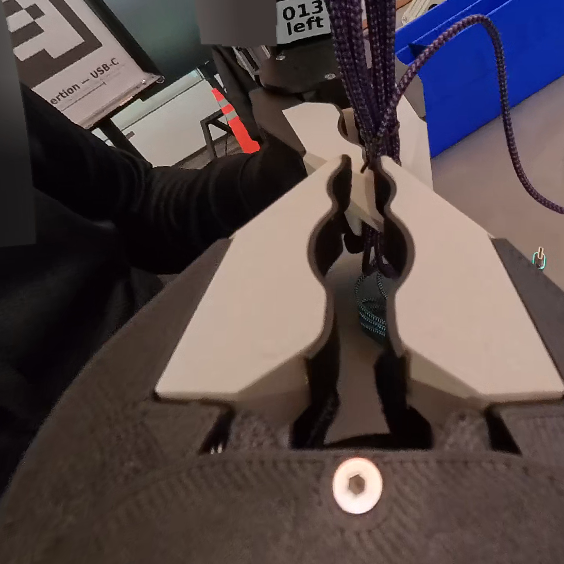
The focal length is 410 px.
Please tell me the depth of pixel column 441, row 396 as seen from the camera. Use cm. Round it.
About 7 cm.
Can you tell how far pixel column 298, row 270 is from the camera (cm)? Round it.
Maybe 9 cm.
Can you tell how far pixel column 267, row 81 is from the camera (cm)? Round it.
I'd estimate 22 cm.
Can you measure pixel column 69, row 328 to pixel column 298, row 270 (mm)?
It's about 239 mm.
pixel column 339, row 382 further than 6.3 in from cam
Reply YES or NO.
YES
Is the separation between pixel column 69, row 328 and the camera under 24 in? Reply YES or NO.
YES
